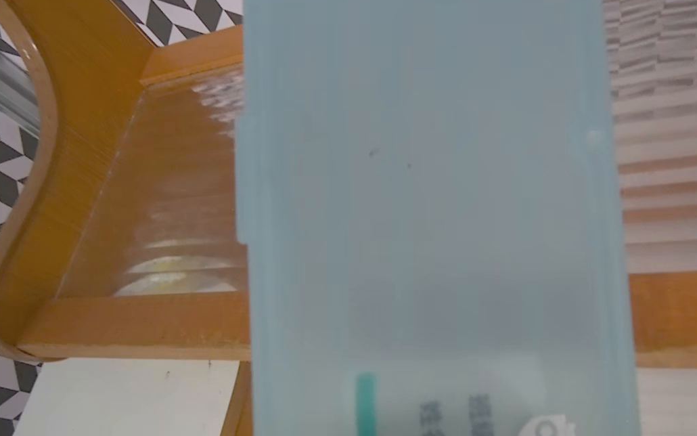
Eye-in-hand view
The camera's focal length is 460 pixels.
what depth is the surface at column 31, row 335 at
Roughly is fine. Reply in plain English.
The z-distance from the camera to the surface at column 31, row 335 is 18 cm.

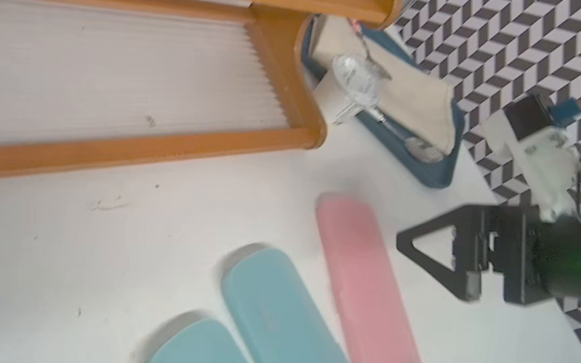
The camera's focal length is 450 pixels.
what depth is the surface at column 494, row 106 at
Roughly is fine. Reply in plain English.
The z-distance from the camera to the surface at column 494, row 106 is 83 cm.

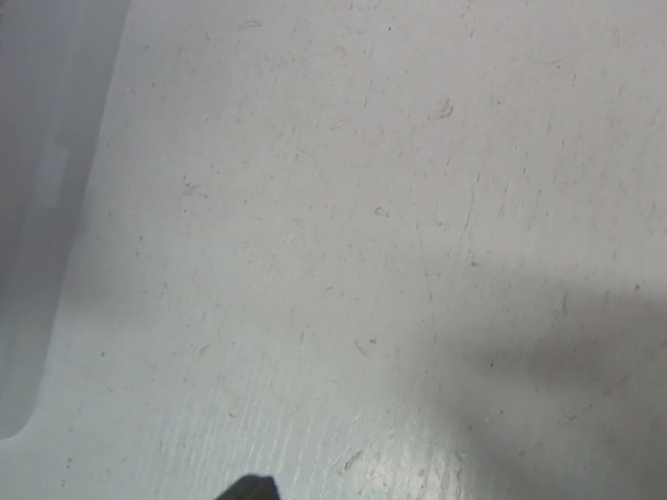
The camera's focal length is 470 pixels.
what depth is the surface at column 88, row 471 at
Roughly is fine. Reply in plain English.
The z-distance from the camera to the surface at column 88, row 471 is 21 cm.

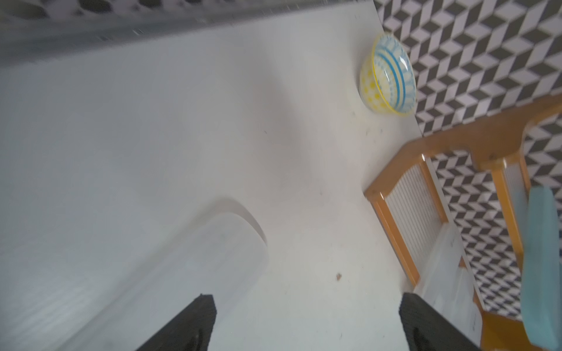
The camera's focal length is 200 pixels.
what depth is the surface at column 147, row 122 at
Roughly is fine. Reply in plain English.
The z-distance from the camera to the surface at column 147, row 122 is 18 cm.

